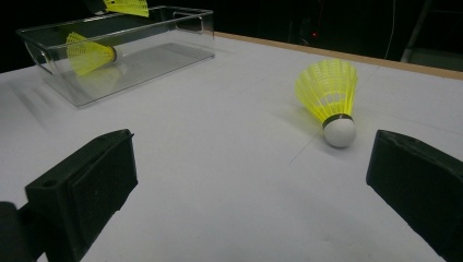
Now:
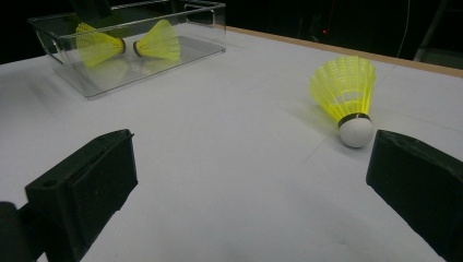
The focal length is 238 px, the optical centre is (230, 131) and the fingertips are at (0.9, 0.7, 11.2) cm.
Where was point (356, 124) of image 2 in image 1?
[339, 125]
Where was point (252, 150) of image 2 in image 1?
[241, 152]
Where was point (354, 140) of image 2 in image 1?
[337, 140]
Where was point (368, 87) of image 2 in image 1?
[350, 89]
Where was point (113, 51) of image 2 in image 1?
[104, 60]
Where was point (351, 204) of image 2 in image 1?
[336, 202]
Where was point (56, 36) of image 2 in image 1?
[44, 47]
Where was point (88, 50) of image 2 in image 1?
[80, 59]
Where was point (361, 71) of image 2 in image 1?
[343, 73]
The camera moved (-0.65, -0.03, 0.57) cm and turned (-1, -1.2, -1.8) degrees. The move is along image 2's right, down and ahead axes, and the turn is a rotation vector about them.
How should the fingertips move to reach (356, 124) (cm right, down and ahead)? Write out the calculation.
Same point in image 1: (339, 125)
Lens distortion: small
With the camera's turn undone = (339, 125) rotated by (1, 1.2, 1.8) degrees = (345, 124)
Disparity in x = 345 - 356 = -11 px
Pixels from centre = 345 - 230 = 115 px
Depth = (focal length * move right - pixels from centre * move ahead) / disparity = (238 * (-0.65) - 115 * 0.57) / (-11) = (-154.7 - 65.55) / (-11) = -220.25 / (-11) = 20.0 cm
Right of the camera = (x - centre x) * depth / focal length = (356 - 230) * 20.0 / 238 = 10.6 cm
Down from the camera = (y - centre y) * depth / focal length = (124 - 131) * 20.0 / 238 = -0.6 cm
From the fingertips = (right, down, depth) - fingertips = (10.6, -0.6, 20.0) - (0.9, 0.7, 11.2) = (9.7, -1.3, 8.8) cm
Between the fingers? no
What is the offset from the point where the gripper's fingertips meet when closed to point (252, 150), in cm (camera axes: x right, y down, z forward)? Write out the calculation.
Same point in image 1: (241, 152)
Lens distortion: small
With the camera's turn undone = (241, 152) rotated by (1, 1.2, 1.8) degrees = (245, 148)
Disparity in x = 245 - 252 = -7 px, too small to triangulate
Depth by eye: about 21.3 cm
Right of the camera = (x - centre x) * depth / focal length = (252 - 230) * 21.3 / 238 = 2.0 cm
Down from the camera = (y - centre y) * depth / focal length = (150 - 131) * 21.3 / 238 = 1.7 cm
From the fingertips = (right, down, depth) - fingertips = (2.0, 1.7, 21.3) - (0.9, 0.7, 11.2) = (1.1, 1.0, 10.1) cm
Between the fingers? no
